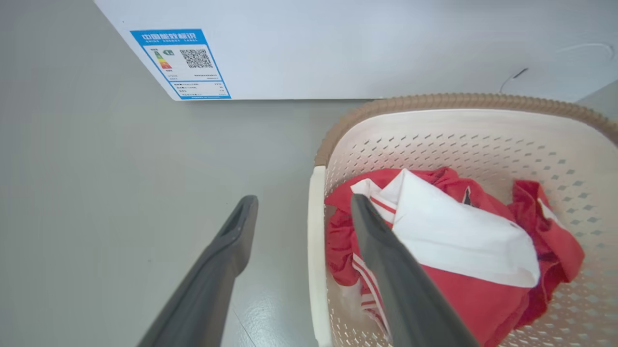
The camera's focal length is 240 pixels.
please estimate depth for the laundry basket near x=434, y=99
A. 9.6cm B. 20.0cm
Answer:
B.
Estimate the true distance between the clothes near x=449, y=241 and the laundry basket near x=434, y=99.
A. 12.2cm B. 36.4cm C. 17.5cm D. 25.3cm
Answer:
A.
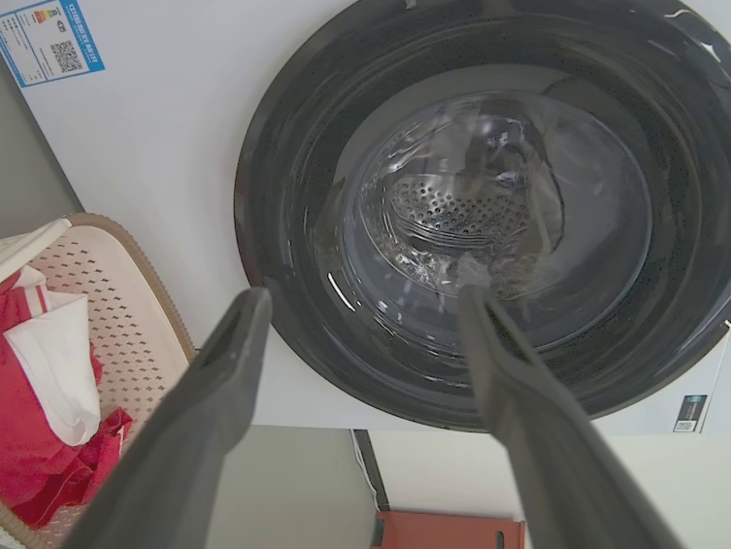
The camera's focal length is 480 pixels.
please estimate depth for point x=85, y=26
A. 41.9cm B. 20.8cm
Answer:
A.
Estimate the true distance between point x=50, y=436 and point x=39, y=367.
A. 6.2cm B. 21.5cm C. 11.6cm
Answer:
A.
